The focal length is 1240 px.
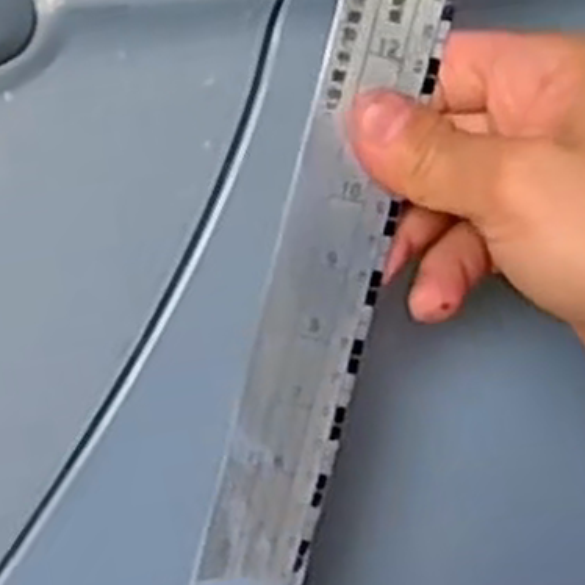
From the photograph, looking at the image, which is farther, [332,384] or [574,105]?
[332,384]

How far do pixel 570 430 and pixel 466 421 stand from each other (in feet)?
0.116

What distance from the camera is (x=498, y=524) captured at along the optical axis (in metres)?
0.449

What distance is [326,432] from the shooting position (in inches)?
13.97

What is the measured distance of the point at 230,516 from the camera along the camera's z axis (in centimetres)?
35.4

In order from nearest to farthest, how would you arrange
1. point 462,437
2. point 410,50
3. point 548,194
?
point 548,194 → point 410,50 → point 462,437

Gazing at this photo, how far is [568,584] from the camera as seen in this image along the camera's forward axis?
46.0 cm

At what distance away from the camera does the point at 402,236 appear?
355mm

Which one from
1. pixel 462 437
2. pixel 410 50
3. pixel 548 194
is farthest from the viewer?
pixel 462 437

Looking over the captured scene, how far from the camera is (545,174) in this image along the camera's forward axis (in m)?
0.302

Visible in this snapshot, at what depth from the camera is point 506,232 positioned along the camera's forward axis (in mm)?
307

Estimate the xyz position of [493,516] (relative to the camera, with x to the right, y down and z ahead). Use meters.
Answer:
(0.069, 0.078, 0.449)

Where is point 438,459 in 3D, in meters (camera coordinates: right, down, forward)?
(0.050, 0.057, 0.438)

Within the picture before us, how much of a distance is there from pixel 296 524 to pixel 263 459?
0.90 inches

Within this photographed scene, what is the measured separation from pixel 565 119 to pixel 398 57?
48 mm

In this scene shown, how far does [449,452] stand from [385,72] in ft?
0.510

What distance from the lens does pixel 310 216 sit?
34.2cm

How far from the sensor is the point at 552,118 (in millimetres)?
320

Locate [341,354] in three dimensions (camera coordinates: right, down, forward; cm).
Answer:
(1.3, 1.7, 35.1)

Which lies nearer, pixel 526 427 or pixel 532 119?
pixel 532 119

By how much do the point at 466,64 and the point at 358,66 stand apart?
29 millimetres

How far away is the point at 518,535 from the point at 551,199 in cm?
18.6

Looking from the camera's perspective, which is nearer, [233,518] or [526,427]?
[233,518]
